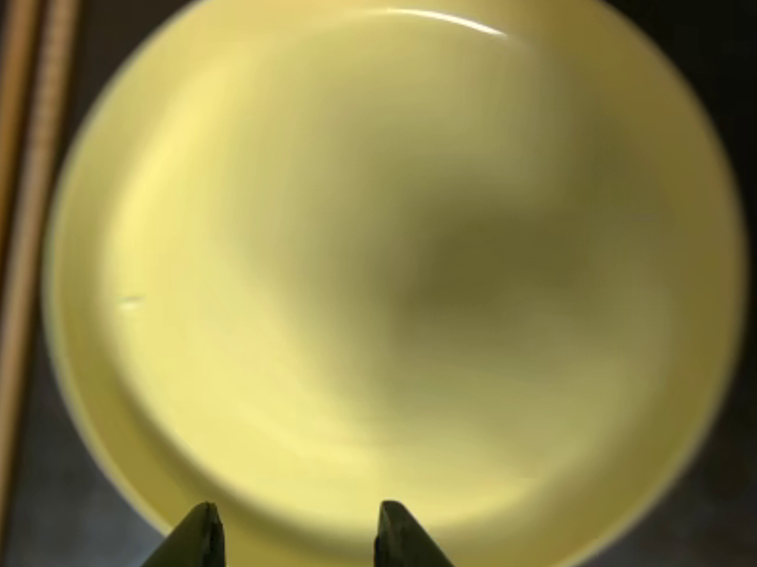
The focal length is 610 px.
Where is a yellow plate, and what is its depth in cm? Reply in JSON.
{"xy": [395, 267], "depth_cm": 18.4}
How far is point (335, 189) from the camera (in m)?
0.188
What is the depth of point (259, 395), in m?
0.185
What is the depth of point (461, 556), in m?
0.168
